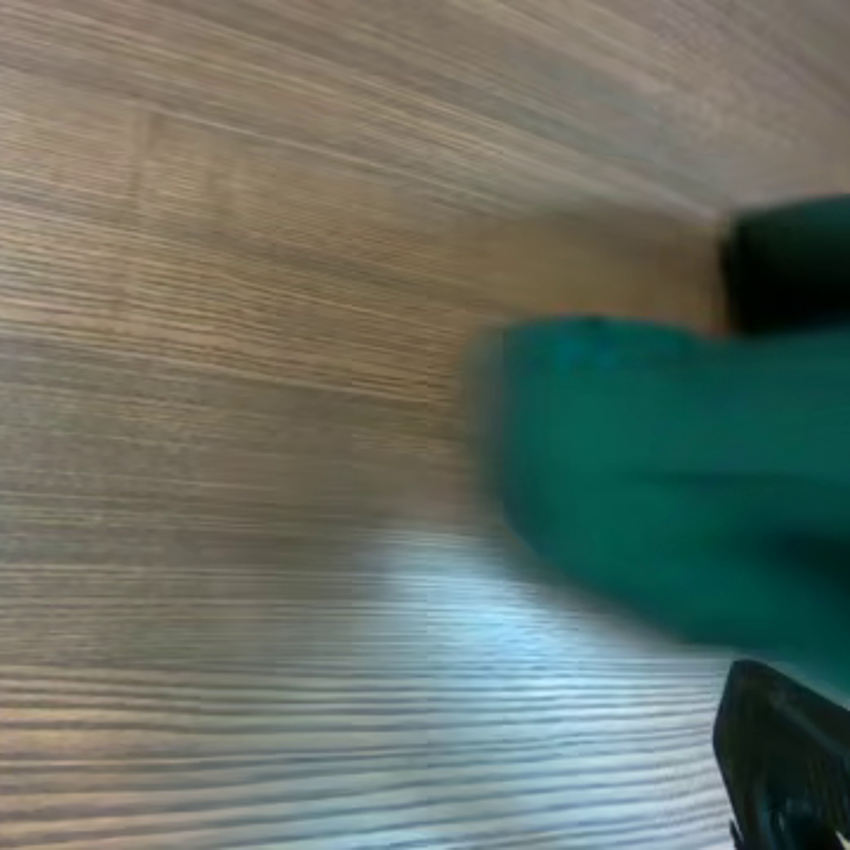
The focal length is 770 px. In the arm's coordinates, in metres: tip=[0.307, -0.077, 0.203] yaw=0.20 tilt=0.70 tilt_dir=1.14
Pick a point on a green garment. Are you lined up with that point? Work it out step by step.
Green garment: pixel (815, 485)
Going straight down, the gripper lands at: (94, 563)
Offset right in the image ≈ 0.223 m
Offset up in the image ≈ 0.030 m
Image right, in the arm's axes = (cos(yaw), sin(yaw)) = (cos(0.20), sin(0.20)) = (0.980, 0.199)
Image up, in the arm's axes = (-sin(yaw), cos(yaw)) = (-0.199, 0.980)
Move = offset right · image right + offset up · image up = 0.223 · (0.980, 0.199) + 0.030 · (-0.199, 0.980) = (0.213, 0.074) m
Goal = tip + move = (0.307, -0.077) + (0.213, 0.074) = (0.520, -0.003) m
Length of the move = √(0.213² + 0.074²) = 0.225 m
Lined up (within 0.02 m)? 0.225 ≥ 0.02, so no
